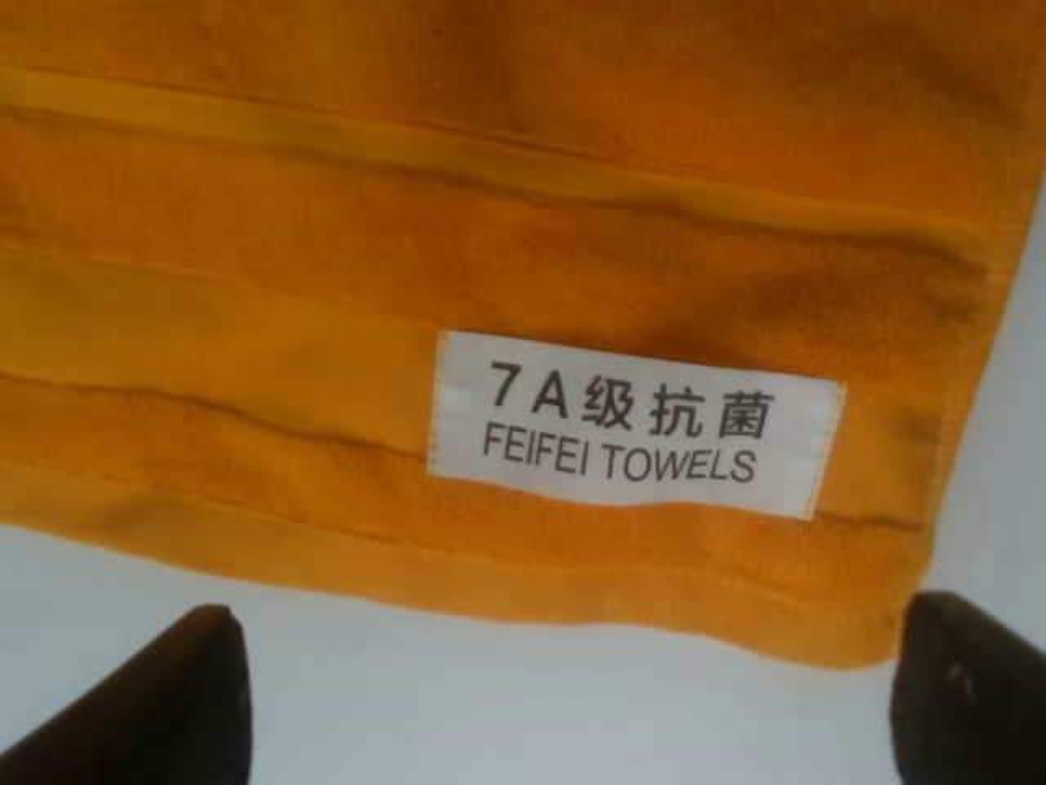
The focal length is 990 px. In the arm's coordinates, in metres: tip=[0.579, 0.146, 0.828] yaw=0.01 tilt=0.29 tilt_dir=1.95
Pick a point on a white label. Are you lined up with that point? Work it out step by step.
White label: pixel (567, 424)
Where the gripper would land: (588, 495)
Error right in the picture ≈ -0.004 m
Error up in the picture ≈ 0.014 m
Picture right, in the arm's axes = (cos(yaw), sin(yaw)) = (cos(0.01), sin(0.01)) = (1.000, 0.010)
Picture up, in the arm's axes = (-sin(yaw), cos(yaw)) = (-0.010, 1.000)
Move = error right × picture right + error up × picture up = -0.004 × (1.000, 0.010) + 0.014 × (-0.010, 1.000) = (-0.004, 0.014) m
Goal = tip + move = (0.579, 0.146) + (-0.004, 0.014) = (0.575, 0.160) m
Distance to move = √((-0.004)² + 0.014²) = 0.015 m
Lined up (within 0.02 m)? 0.015 < 0.02, so yes
